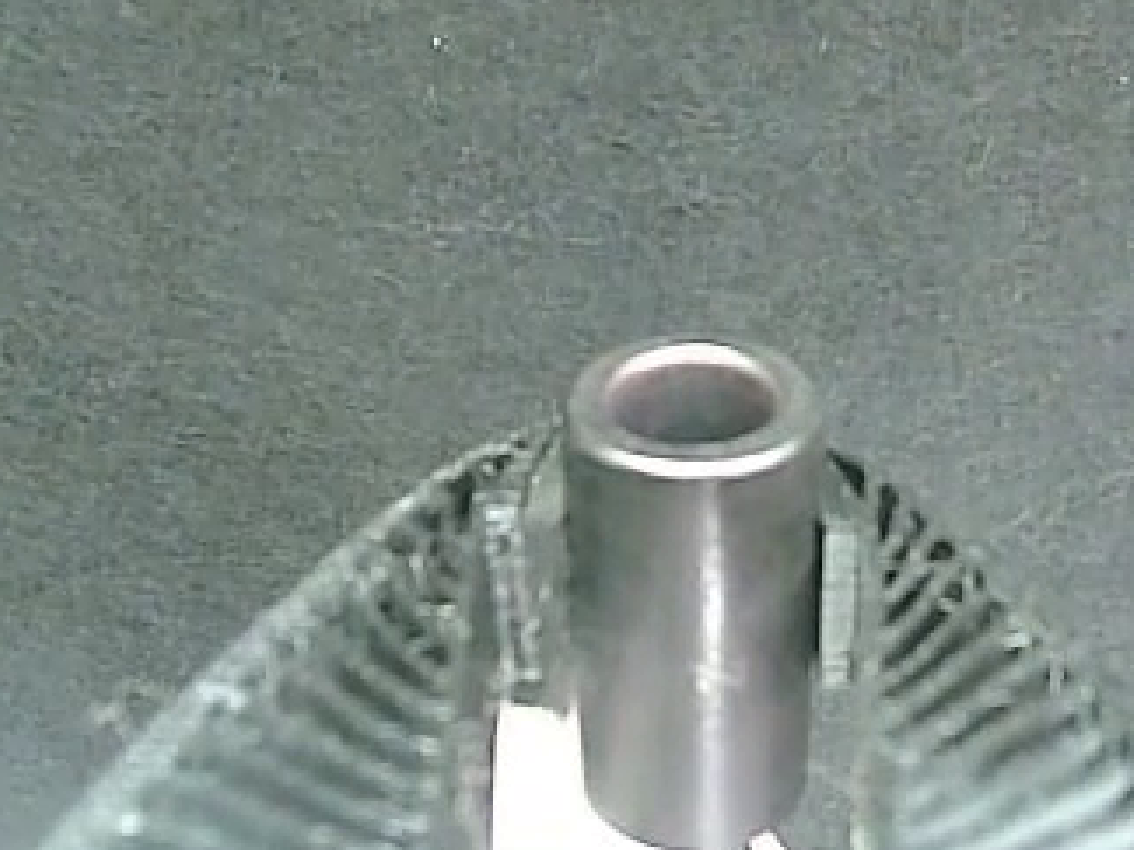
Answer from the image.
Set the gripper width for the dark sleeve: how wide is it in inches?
0.8 inches
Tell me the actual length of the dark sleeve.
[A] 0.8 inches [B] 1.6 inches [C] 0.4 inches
[B] 1.6 inches
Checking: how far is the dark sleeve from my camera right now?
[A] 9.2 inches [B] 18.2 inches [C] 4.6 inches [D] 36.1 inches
[C] 4.6 inches
